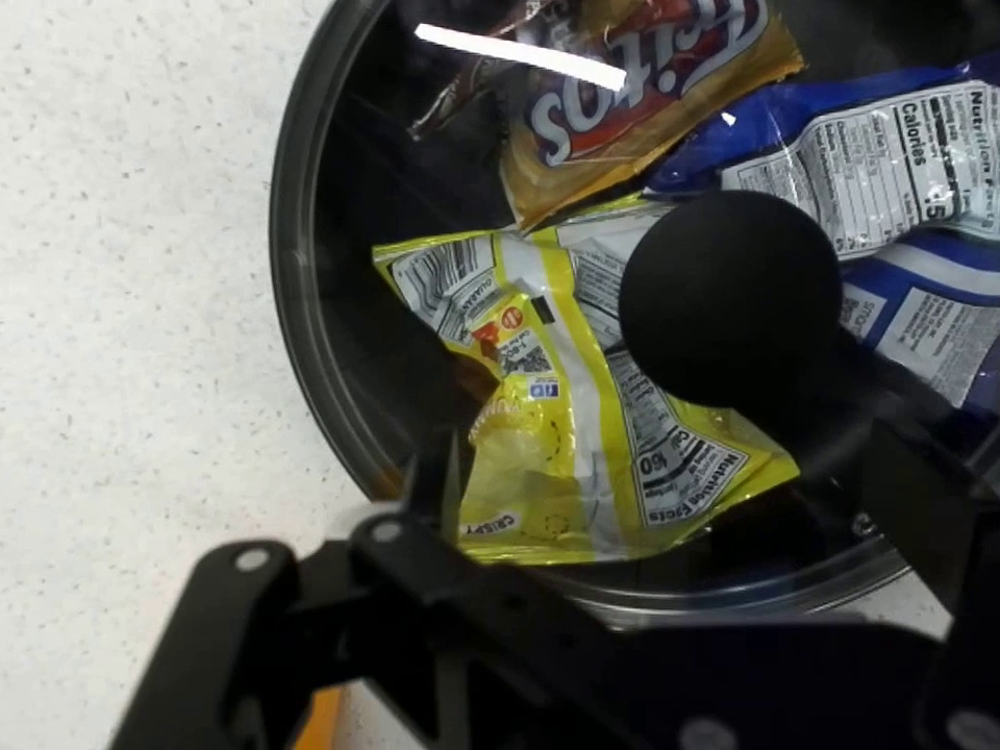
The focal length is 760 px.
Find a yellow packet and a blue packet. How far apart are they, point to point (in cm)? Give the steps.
Yellow packet: at (611, 465), depth ≈ 24.8 cm
Blue packet: at (890, 149), depth ≈ 24.2 cm
Gap in the image plane ≈ 13.4 cm
Depth gap = 24.8 - 24.2 = 0.6 cm
Distance = √(gap in the image plane² + depth gap²) = √(13.4² + 0.6²) = 13.4 cm
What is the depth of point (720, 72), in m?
0.263
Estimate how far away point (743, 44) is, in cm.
25.8
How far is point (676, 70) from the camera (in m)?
0.261
